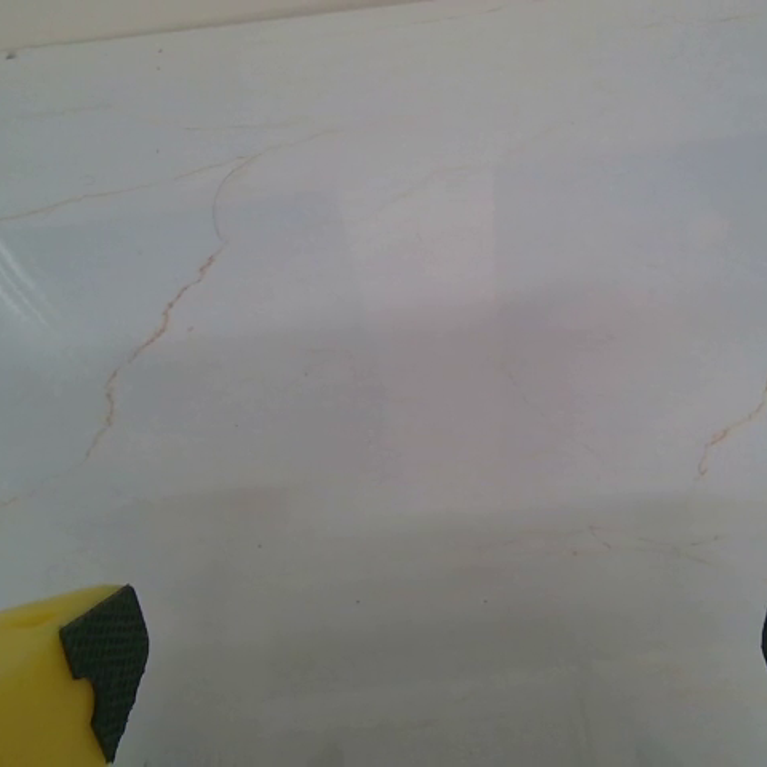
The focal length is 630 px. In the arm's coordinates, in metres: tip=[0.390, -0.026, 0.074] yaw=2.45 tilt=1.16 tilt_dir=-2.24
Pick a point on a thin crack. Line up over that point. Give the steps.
Thin crack: at (753, 414)
Where the gripper would land: (471, 714)
Offset right in the picture ~ 0.084 m
Offset up in the picture ~ 0.076 m
Picture right, in the arm's axes = (cos(yaw), sin(yaw)) = (cos(2.45), sin(2.45)) = (-0.770, 0.638)
Picture up, in the arm's axes = (-sin(yaw), cos(yaw)) = (-0.638, -0.770)
Move = offset right * picture right + offset up * picture up = 0.084 * (-0.770, 0.638) + 0.076 * (-0.638, -0.770) = (-0.113, -0.005) m
New position = tip + move = (0.390, -0.026) + (-0.113, -0.005) = (0.277, -0.031) m
Length of the move = sqrt((-0.113)**2 + (-0.005)**2) = 0.113 m
Lined up before moving (within 0.02 m)? 0.113 >= 0.02, so no
